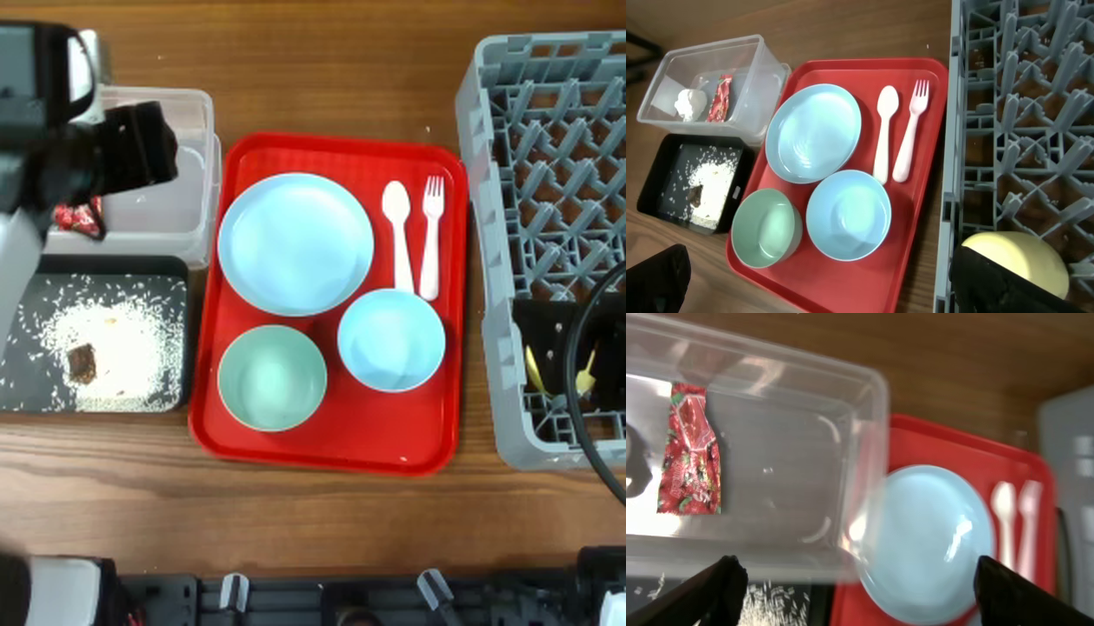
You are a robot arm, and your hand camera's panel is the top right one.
In the wrist camera view, aligning the jaws with the yellow cup located at column 1018, row 260 takes a move of sixteen centimetres right and nine centimetres down.
The z-distance from the camera to the yellow cup located at column 1018, row 260 is twenty-two centimetres.
